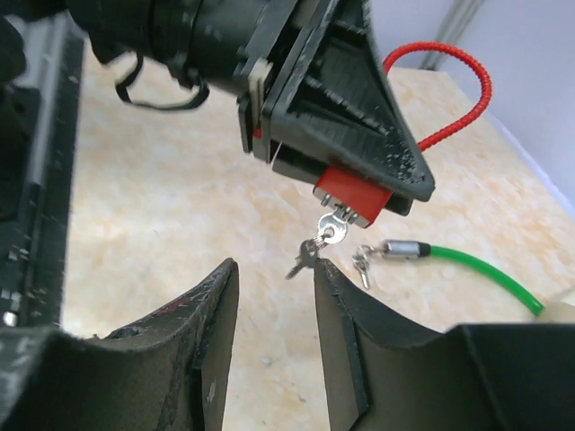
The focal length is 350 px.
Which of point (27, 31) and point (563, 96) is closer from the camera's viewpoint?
point (27, 31)

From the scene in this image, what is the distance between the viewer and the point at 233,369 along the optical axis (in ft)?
0.986

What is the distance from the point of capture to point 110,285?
318mm

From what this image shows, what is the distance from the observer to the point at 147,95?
19.09 inches

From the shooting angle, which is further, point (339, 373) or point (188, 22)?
point (188, 22)

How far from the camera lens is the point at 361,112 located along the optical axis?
0.164 m

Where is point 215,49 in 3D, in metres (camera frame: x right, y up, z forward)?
(-0.034, 0.080, 0.166)

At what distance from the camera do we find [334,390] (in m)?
0.097

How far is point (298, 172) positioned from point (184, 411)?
0.471 feet

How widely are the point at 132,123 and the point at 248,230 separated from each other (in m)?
0.212

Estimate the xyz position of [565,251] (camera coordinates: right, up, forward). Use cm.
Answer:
(40.2, -4.8, 50.3)

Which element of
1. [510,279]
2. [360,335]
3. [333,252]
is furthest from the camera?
[510,279]

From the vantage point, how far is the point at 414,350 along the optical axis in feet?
0.140

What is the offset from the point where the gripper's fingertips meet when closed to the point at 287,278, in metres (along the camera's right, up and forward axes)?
(0.003, -0.042, 0.217)

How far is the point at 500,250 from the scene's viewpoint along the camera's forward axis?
0.472 metres

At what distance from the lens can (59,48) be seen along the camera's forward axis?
499 mm

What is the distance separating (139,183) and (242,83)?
0.289 metres

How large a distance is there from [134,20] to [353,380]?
0.184 metres

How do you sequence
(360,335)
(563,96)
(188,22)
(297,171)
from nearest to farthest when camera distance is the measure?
1. (360,335)
2. (188,22)
3. (297,171)
4. (563,96)

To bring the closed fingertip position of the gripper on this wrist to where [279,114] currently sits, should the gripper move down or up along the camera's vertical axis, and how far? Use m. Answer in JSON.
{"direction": "up", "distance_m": 0.063}

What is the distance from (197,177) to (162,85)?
18.2cm

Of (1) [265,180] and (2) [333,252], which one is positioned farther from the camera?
(1) [265,180]

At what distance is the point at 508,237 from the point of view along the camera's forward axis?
491 millimetres

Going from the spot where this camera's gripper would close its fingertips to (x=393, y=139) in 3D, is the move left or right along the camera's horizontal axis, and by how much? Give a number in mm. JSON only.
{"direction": "right", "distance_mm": 53}

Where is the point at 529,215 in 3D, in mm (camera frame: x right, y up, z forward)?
(372, 5, 534)

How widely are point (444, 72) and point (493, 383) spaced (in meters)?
0.878

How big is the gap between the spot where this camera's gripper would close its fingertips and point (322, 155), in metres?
0.053
